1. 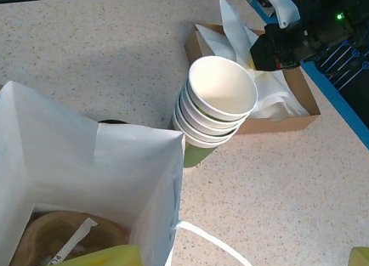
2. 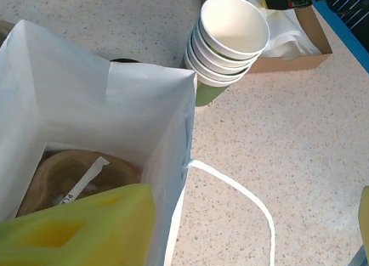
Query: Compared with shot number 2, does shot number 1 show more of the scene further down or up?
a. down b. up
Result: b. up
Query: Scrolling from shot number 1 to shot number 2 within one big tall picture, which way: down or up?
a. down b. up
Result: a. down
